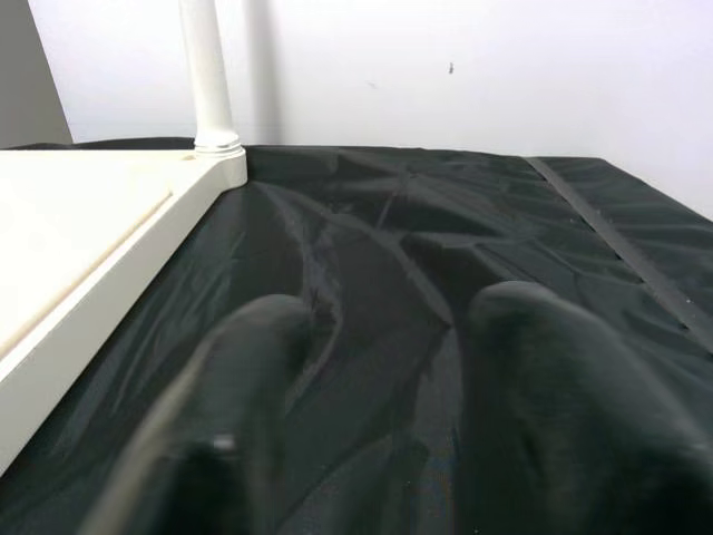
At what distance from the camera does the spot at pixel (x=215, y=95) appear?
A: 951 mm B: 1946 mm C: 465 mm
C
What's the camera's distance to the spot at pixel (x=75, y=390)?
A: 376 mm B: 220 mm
B
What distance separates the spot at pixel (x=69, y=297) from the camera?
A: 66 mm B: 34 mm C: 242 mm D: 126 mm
C
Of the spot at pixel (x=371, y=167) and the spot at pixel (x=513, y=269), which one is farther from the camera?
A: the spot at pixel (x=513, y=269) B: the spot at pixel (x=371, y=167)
B
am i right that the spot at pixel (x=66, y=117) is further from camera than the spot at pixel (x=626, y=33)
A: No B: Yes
B
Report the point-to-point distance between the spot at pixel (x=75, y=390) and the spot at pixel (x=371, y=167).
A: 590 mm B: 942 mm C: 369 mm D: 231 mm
C
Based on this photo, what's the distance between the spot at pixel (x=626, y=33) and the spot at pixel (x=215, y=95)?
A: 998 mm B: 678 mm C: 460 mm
C
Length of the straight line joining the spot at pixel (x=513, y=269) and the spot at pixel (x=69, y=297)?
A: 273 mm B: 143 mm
A
